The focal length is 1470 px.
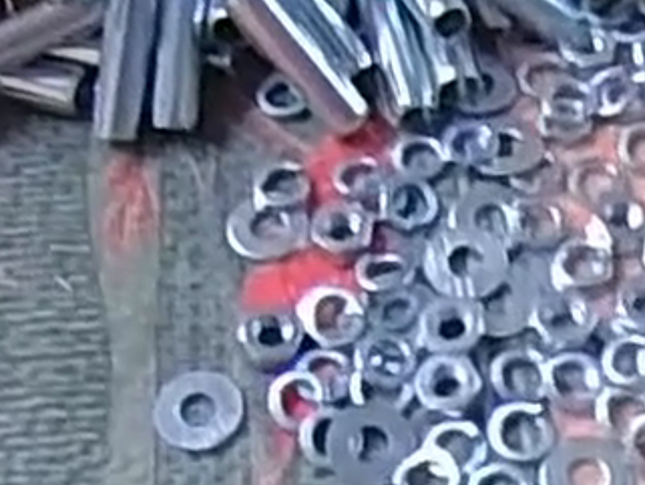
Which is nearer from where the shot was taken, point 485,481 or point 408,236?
point 485,481

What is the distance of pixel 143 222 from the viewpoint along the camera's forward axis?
0.343 meters

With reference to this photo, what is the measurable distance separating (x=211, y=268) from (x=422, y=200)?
0.167 feet

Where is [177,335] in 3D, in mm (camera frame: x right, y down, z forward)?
(-32, 20, 328)

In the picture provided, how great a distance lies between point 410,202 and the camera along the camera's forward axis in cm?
34.0

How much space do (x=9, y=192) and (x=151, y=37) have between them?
0.049 m

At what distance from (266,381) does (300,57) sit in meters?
0.077

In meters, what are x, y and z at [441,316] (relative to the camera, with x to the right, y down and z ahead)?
(0.026, 0.016, 0.324)

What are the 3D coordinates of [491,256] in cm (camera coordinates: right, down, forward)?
(3.8, 0.3, 33.1)

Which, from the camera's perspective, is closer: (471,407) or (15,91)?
(471,407)

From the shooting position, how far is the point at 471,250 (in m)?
0.333

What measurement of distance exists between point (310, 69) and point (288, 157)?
0.86 inches

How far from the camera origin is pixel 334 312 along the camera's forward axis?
326 mm

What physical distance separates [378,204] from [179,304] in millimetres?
51

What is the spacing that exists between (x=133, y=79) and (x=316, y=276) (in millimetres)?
65

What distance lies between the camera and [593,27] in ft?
1.178

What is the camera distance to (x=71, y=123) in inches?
14.17

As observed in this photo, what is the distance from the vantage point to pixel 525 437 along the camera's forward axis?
31.0cm

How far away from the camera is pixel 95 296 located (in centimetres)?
33.3

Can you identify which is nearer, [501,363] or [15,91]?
[501,363]

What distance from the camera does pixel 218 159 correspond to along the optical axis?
35.3 cm
